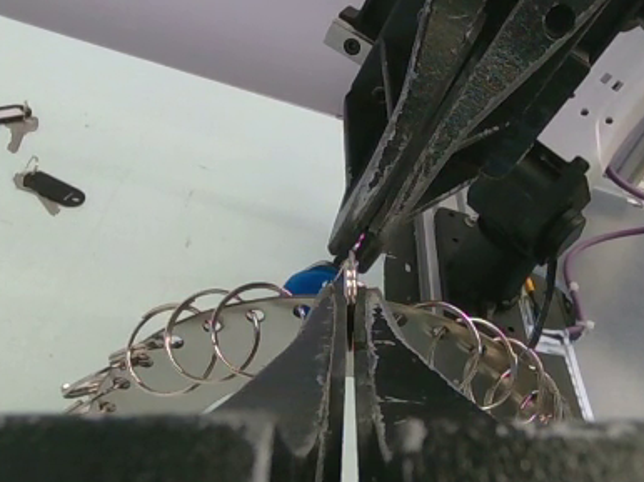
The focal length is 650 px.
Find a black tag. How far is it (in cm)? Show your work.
Pixel: (42, 184)
Edge pixels: (25, 175), (80, 203)
Span in the image = √((80 - 25)² + (203 - 175)²) = 62 px
True span ≈ 4.9 cm
Distance = focal length · true span / span in the image = 650 · 4.9 / 62 = 51.4 cm
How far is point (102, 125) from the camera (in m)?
0.590
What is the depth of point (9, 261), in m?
0.441
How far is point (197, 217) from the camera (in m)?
0.538
